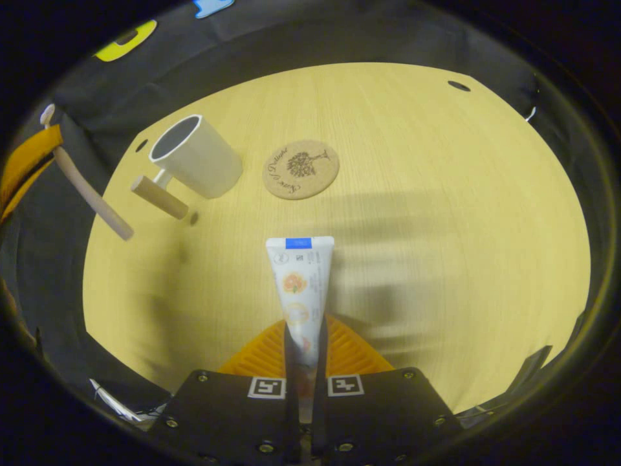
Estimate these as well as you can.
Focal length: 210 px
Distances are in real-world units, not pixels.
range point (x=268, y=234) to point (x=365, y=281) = 112 mm
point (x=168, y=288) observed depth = 225 mm
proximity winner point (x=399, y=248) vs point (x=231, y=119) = point (x=399, y=248)
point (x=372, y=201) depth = 214 mm
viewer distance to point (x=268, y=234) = 222 mm
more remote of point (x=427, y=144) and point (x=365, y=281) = point (x=427, y=144)
